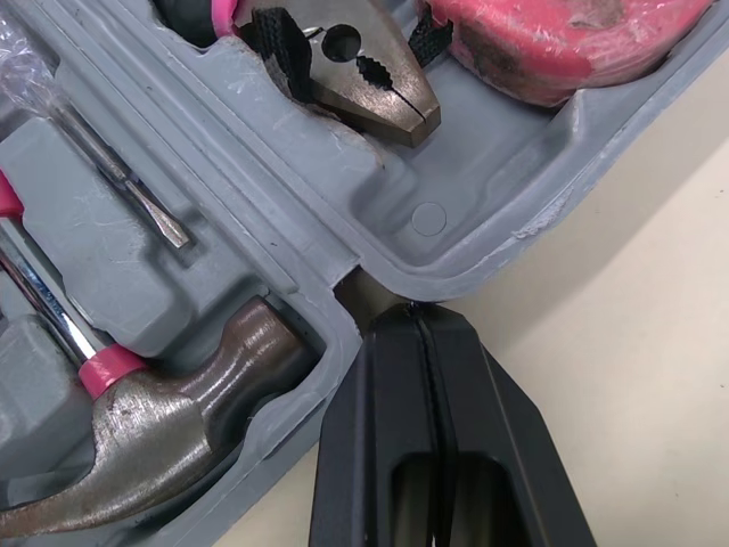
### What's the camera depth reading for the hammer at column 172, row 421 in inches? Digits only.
3.5

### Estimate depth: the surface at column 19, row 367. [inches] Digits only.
3.8

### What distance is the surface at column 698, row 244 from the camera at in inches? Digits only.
4.1

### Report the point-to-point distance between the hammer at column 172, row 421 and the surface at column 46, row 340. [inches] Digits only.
1.4

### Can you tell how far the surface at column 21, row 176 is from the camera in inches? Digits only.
4.2

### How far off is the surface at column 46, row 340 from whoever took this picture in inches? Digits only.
3.9

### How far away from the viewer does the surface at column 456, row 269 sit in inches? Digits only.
3.6

